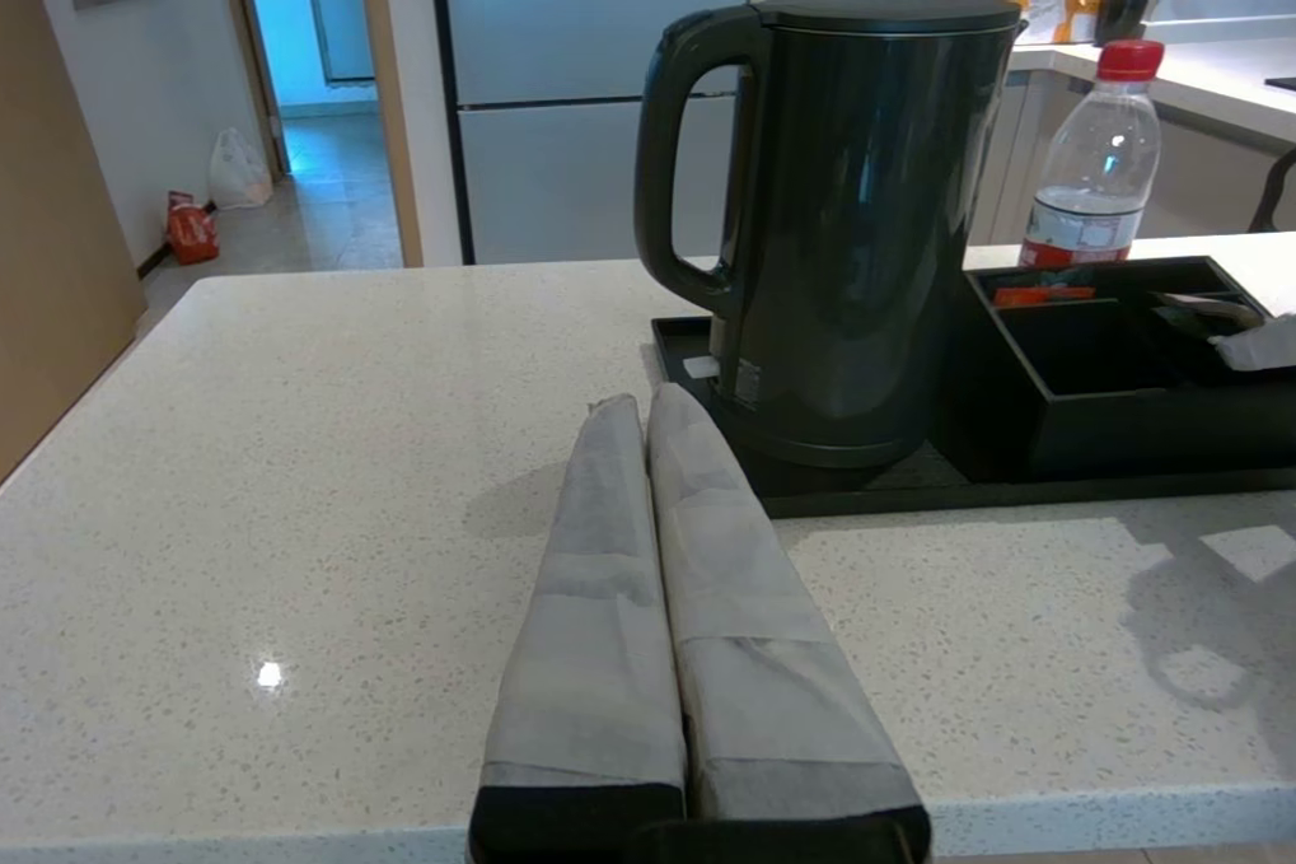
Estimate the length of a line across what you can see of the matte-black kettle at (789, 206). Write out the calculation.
Actual size ≈ 18.2 cm
Opposite edges: (636, 172), (964, 245)
Size in the image = sqrt((964 - 636)^2 + (245 - 172)^2) = 336 px
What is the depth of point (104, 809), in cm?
33.3
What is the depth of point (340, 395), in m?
0.61
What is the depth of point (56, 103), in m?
2.51
